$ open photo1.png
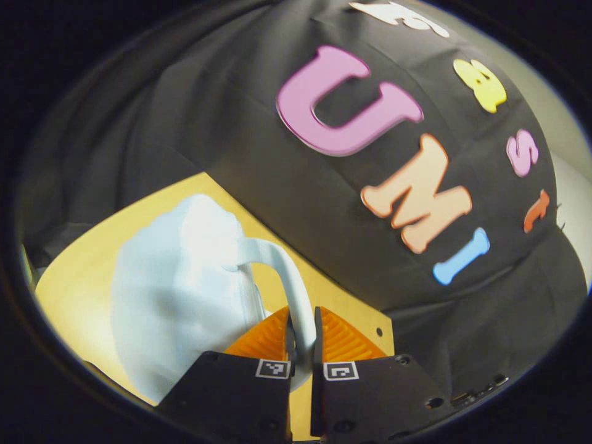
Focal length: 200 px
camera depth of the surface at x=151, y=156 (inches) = 24.2
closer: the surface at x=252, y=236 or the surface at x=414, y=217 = surface at x=414, y=217
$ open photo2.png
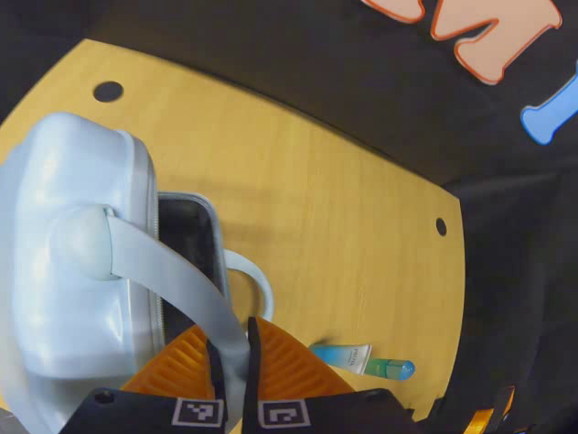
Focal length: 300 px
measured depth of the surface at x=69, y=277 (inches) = 3.2
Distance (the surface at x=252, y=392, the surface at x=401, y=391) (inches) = 23.7
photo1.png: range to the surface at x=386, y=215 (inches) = 21.5
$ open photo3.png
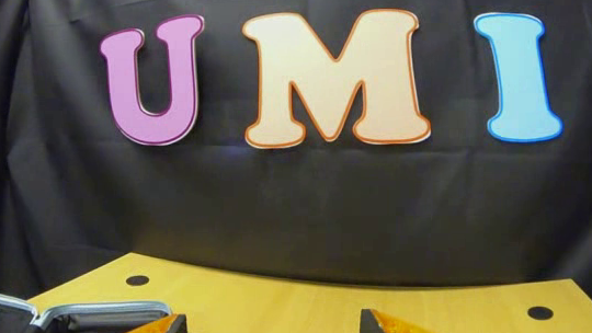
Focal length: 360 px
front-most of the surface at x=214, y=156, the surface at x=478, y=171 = surface at x=478, y=171
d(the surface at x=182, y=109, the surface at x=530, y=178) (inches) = 30.5
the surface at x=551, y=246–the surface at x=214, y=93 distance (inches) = 34.1
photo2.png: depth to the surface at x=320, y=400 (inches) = 2.7
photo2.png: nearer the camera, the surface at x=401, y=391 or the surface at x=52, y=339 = surface at x=52, y=339
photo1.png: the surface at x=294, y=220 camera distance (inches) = 25.4
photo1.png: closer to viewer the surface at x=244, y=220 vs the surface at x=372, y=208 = surface at x=372, y=208
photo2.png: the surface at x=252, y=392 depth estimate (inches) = 3.0
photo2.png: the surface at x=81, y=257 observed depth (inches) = 3.1
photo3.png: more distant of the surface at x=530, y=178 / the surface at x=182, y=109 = surface at x=182, y=109
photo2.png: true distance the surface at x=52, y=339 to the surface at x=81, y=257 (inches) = 1.7
